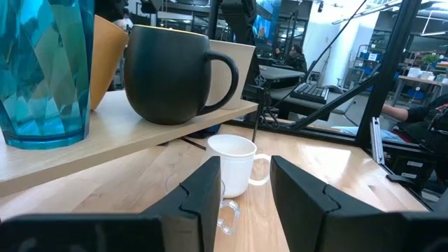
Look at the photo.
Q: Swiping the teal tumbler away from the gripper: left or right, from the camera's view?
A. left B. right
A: A
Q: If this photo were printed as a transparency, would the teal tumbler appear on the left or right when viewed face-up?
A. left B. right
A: A
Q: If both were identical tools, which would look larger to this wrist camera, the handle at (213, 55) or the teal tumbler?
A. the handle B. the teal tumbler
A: B
